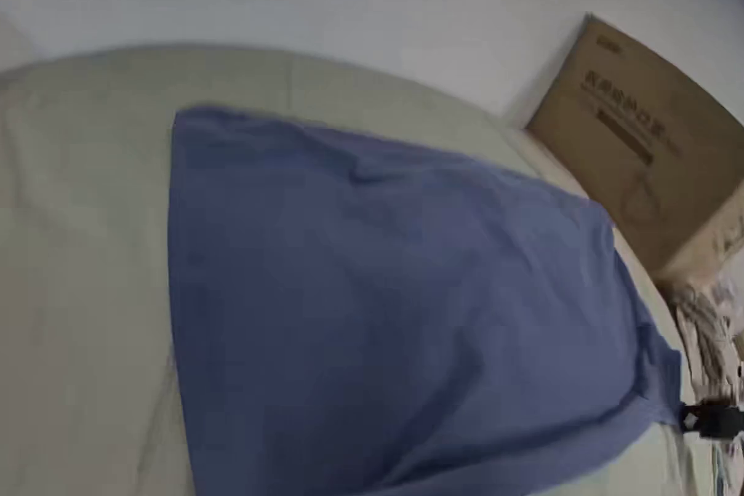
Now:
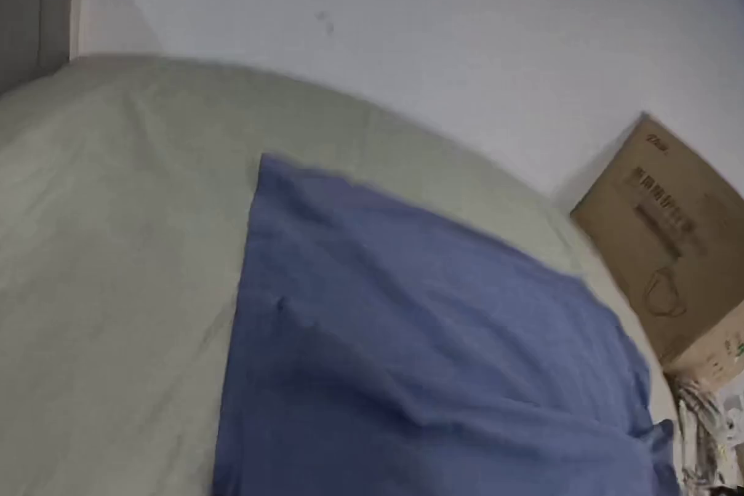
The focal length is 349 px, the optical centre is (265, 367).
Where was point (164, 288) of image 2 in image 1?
[69, 402]
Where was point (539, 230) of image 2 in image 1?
[501, 155]
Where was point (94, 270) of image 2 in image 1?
out of view
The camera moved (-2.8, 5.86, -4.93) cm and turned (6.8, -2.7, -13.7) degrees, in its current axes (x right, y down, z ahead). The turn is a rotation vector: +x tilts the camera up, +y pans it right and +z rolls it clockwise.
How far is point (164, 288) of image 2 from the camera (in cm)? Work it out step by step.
Same point in image 1: (69, 402)
Lens distortion: too large to triangulate
Estimated depth ≈ 19.7 cm
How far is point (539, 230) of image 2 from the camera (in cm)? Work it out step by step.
Same point in image 1: (501, 155)
Lens distortion: too large to triangulate
Estimated depth ≈ 48.5 cm
